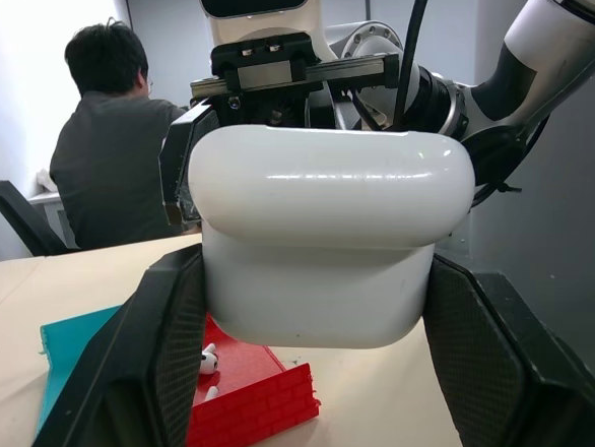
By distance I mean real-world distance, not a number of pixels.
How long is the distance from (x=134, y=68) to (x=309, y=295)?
3.645ft

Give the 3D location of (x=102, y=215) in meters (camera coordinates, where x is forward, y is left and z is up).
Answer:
(0.917, 0.460, 0.018)

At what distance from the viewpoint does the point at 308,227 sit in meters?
0.07

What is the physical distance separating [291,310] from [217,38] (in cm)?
13.3

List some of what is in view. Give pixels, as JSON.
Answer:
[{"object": "person", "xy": [115, 160]}]

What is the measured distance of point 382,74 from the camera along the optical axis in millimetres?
156

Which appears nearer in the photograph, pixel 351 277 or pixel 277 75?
pixel 351 277

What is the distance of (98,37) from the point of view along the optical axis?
3.169 feet

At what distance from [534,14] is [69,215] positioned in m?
0.98

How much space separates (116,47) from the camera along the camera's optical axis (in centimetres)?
98.3

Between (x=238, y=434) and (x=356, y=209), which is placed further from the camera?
(x=238, y=434)

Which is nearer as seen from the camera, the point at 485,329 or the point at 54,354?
the point at 485,329

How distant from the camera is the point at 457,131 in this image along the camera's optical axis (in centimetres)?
31.3

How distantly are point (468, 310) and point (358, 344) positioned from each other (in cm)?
2.7

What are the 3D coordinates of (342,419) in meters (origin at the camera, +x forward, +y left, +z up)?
(0.246, -0.028, -0.122)

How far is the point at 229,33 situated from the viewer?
0.17m

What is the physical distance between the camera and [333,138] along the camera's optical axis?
0.08 meters

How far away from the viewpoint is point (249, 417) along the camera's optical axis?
211 mm
